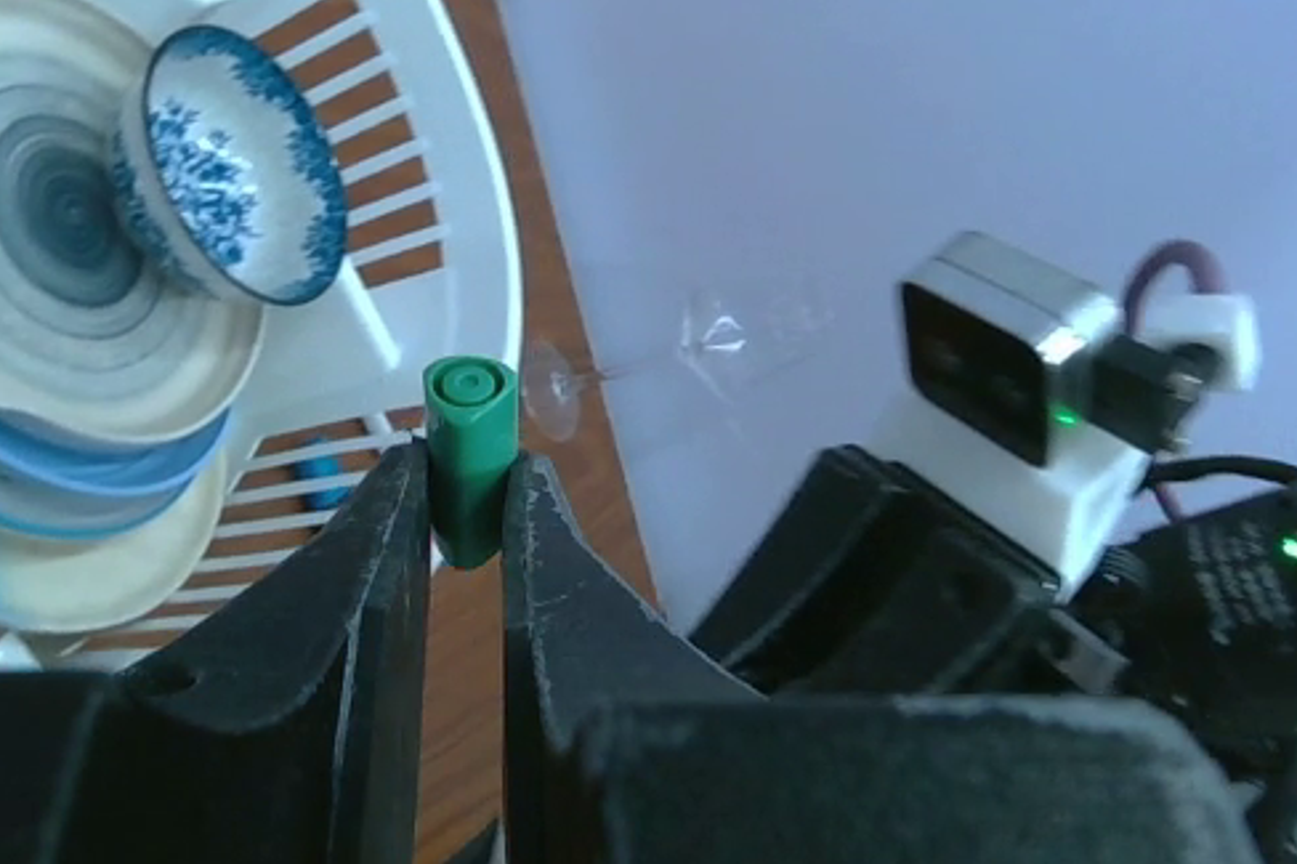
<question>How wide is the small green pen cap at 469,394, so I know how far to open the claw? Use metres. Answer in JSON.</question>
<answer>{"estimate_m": 0.011}</answer>
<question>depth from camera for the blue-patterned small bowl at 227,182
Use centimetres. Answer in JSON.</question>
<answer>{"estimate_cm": 46.4}</answer>
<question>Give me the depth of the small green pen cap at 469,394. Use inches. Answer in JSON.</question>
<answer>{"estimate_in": 5.3}</answer>
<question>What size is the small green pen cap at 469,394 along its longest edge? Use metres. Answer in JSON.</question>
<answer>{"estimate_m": 0.029}</answer>
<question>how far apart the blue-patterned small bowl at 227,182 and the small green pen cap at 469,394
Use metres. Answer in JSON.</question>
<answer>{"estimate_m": 0.358}</answer>
